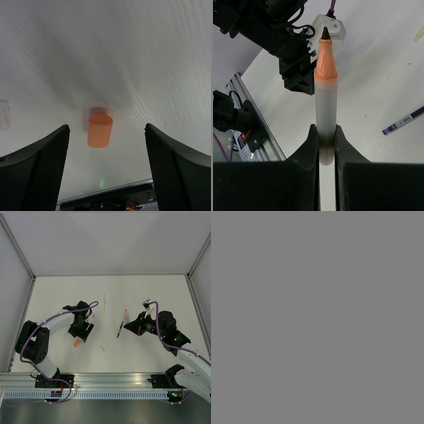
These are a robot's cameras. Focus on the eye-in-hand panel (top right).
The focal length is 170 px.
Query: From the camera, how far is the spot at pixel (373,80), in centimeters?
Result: It's 36.6 centimeters away.
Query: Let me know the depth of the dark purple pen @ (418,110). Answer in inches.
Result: About 11.3 inches.
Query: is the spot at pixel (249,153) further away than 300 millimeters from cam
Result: yes
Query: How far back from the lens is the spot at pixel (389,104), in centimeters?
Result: Maybe 32.8 centimeters.
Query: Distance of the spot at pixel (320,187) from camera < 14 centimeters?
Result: yes
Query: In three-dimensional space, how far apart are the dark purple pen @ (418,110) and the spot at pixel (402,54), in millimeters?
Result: I get 130 millimeters.
